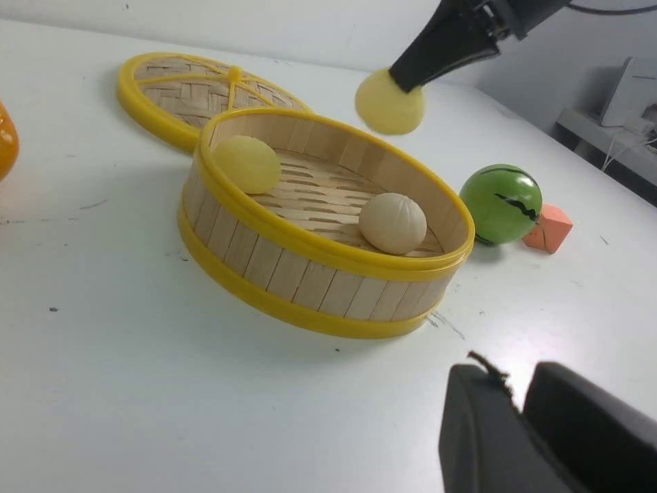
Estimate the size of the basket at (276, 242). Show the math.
Physical size ≈ 19.8 cm
Edges: (190, 171), (450, 278)
Apparent size = sqrt((450 - 190)^2 + (278 - 171)^2) = 281 px
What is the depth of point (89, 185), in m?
0.47
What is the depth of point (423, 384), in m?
0.41
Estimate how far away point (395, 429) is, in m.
0.36
